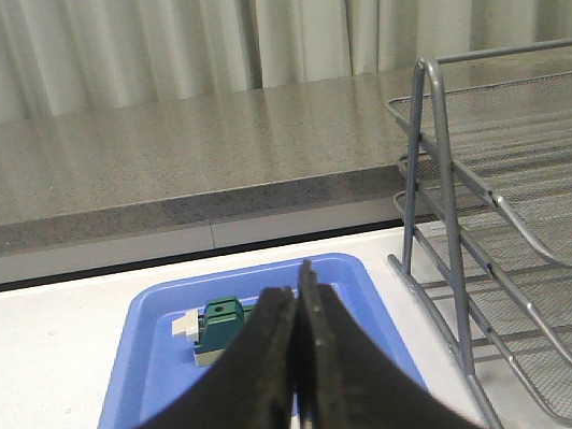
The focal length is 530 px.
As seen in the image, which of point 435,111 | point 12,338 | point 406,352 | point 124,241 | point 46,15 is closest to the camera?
point 435,111

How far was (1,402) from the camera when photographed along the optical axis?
522mm

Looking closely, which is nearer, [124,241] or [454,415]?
[454,415]

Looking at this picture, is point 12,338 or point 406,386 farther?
point 12,338

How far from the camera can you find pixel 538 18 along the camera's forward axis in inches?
49.74

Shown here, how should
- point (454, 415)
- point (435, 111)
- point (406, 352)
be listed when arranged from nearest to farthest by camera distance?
point (454, 415), point (435, 111), point (406, 352)

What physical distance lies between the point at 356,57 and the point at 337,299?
1.22m

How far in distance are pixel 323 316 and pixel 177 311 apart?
1.755 feet

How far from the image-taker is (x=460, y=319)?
0.44 meters

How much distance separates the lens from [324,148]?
2.608ft

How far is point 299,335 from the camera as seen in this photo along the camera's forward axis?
109 mm

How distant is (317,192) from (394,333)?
268 mm

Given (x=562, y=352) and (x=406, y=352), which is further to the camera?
(x=406, y=352)

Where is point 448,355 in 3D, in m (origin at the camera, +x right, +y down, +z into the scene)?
(0.153, 0.132, 0.500)

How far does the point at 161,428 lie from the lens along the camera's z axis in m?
0.07

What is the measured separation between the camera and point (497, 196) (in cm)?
35.4

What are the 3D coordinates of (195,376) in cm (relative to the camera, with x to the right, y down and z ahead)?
(-8.6, 15.5, 51.1)

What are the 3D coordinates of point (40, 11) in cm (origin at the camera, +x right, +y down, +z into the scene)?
(-52.9, -43.9, 114.4)

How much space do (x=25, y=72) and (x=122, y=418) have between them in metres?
1.02

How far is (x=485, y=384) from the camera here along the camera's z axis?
0.46m

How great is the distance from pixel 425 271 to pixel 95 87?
0.95 meters

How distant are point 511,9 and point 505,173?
0.93m

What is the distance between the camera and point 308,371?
0.10 m
